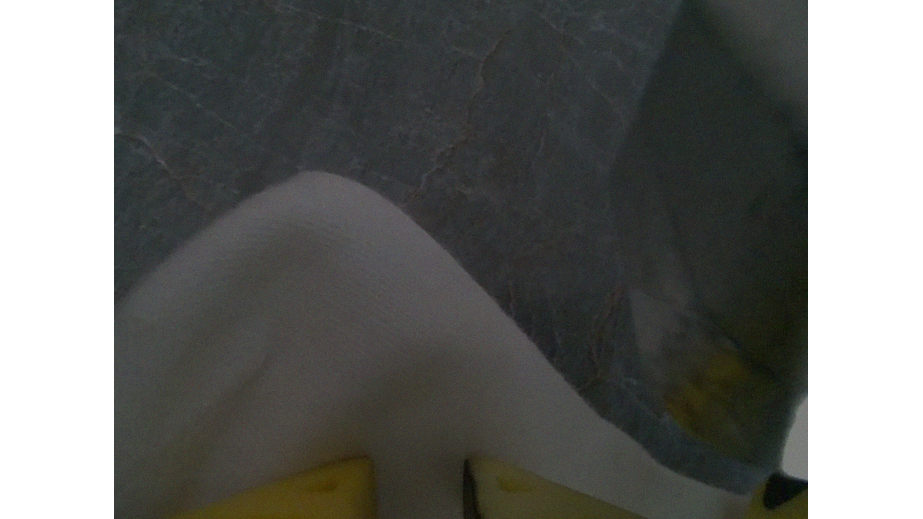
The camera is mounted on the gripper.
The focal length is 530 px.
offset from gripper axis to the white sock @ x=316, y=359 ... 1.6 cm left, 2.2 cm up
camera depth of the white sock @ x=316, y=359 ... 9.1 cm
